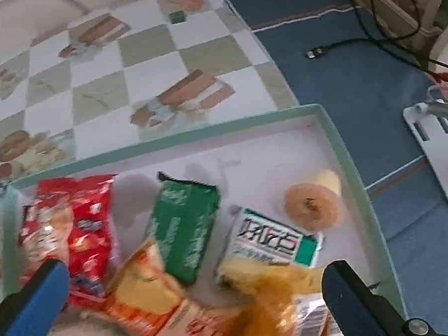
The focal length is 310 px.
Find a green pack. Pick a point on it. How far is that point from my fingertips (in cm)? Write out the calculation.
Where the fingertips would meet: pixel (195, 255), depth ≈ 12.9 cm
Green pack: pixel (184, 224), depth ≈ 21.3 cm
Ahead = object depth - fingertip depth = 21.3 - 12.9 = 8.4 cm
Right of the fingertips ≈ -0.7 cm
Down from the fingertips ≈ 0.1 cm
Total distance = √(ahead² + right² + down²) = √(8.4² + (-0.7)² + 0.1²) = 8.4 cm
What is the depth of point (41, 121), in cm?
31.6
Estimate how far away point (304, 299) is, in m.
0.144
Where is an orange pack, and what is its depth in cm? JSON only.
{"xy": [158, 298], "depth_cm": 16.4}
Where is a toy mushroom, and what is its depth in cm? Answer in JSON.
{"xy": [312, 204], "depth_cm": 20.3}
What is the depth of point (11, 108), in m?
0.337
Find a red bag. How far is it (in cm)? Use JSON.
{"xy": [78, 228], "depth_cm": 17.9}
